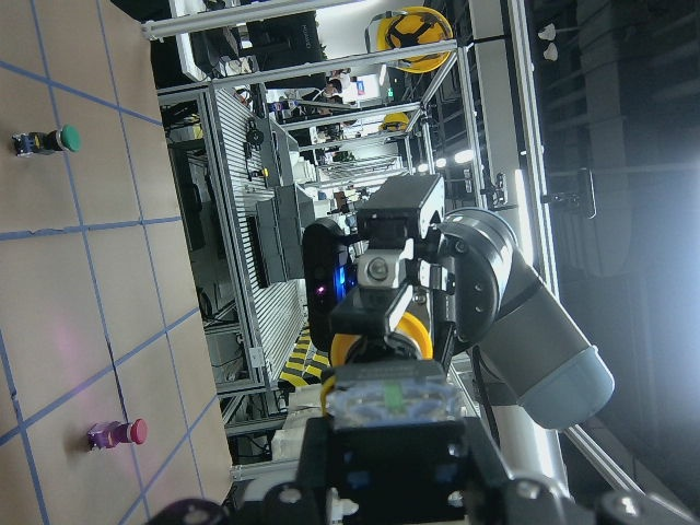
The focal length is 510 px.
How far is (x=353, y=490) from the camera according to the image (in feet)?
0.417

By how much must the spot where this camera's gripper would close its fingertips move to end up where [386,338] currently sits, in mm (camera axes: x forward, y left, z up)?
(16, 1, 32)

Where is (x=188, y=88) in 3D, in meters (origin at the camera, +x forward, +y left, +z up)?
(1.841, 0.597, 0.641)

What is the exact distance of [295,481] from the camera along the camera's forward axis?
4.62 inches

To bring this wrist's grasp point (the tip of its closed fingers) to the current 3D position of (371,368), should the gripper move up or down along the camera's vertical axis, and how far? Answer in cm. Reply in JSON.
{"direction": "up", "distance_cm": 2.6}

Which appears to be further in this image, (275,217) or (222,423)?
(275,217)

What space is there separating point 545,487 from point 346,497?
0.156 feet

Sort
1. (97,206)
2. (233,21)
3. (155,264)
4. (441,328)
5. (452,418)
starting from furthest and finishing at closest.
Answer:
1. (233,21)
2. (155,264)
3. (97,206)
4. (441,328)
5. (452,418)

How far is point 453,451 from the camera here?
12.6 cm

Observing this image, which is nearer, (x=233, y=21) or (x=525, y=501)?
(x=525, y=501)

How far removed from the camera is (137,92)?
1.160 metres

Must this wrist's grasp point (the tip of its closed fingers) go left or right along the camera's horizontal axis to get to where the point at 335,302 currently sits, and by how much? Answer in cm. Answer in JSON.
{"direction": "left", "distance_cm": 2.4}

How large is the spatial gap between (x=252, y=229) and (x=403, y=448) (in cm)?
200.9

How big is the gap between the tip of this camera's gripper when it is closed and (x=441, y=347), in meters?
0.089

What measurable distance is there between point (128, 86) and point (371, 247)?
111.0 centimetres

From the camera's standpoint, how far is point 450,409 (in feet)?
0.426

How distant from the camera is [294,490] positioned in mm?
112

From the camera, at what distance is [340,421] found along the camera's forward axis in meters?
0.131

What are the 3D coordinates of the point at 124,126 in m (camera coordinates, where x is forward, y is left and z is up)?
(1.068, 0.482, 0.291)

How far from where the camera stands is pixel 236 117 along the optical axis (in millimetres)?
2124

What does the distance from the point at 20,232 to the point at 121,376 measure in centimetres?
32.0

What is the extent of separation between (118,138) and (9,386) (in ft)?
1.904

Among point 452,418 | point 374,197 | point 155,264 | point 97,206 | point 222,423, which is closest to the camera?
point 452,418

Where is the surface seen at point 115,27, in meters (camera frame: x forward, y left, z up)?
(1.101, 0.517, 0.515)

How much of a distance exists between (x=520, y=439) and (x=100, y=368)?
2.192 ft

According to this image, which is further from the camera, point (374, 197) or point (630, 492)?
point (374, 197)

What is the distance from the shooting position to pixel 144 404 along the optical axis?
96.7 centimetres
